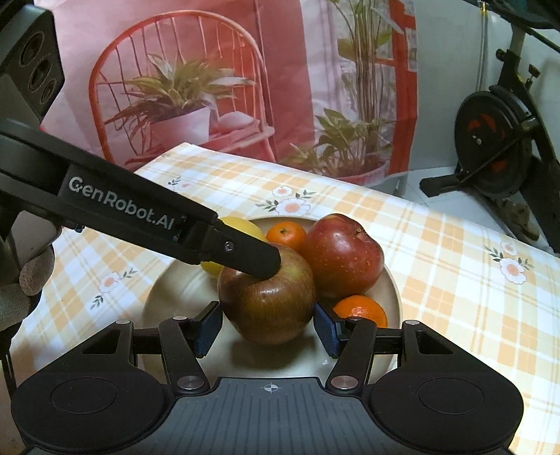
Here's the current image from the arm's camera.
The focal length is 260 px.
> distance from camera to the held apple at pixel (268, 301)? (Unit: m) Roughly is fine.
0.12m.
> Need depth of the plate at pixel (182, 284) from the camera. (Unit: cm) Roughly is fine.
23cm.
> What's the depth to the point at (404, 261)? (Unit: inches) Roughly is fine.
9in.
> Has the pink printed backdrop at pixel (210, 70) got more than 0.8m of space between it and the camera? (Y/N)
N.
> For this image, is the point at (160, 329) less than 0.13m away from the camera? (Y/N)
Y.
